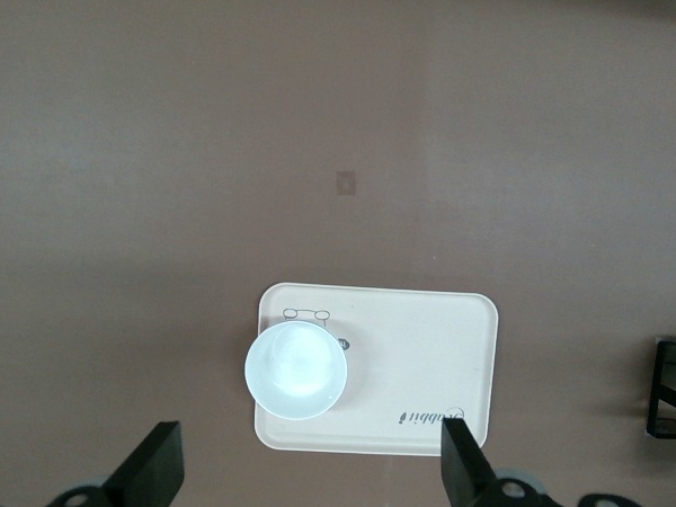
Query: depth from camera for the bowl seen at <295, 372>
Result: From where the picture was taken, the bowl seen at <295, 372> is about 55.0 cm away.
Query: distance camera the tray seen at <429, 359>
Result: Measured from the camera, the tray seen at <429, 359> is 56.6 cm away.
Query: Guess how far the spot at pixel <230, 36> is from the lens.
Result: Judging by eye, the spot at pixel <230, 36> is 53.6 cm from the camera.
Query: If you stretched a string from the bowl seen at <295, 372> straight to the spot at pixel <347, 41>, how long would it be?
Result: Taking depth into account, the bowl seen at <295, 372> and the spot at pixel <347, 41> are 41.6 cm apart.
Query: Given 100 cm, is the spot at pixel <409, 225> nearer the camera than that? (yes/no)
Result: Yes
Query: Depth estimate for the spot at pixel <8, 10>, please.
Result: The spot at pixel <8, 10> lies at roughly 53.0 cm from the camera.
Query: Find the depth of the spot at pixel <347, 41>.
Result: Along the camera's viewing axis, the spot at pixel <347, 41> is 53.9 cm out.
